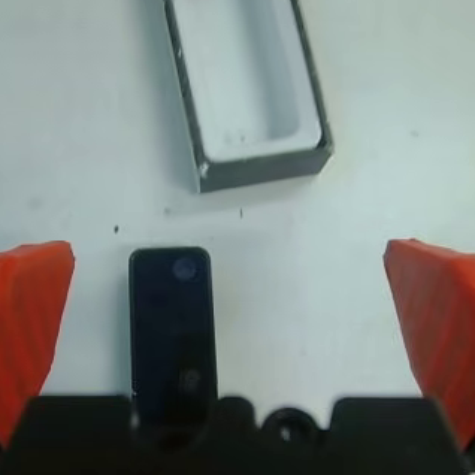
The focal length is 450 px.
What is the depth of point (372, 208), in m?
0.171
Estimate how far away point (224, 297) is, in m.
0.161
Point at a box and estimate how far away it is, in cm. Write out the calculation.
Location: (239, 48)
Edges: (173, 54), (304, 29)
Apparent span = √((304 - 173)² + (54 - 29)²) = 133 px
True span ≈ 4.8 cm
Distance = focal length × true span / apparent span = 450 × 4.8 / 133 = 16.2 cm
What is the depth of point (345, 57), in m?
0.180
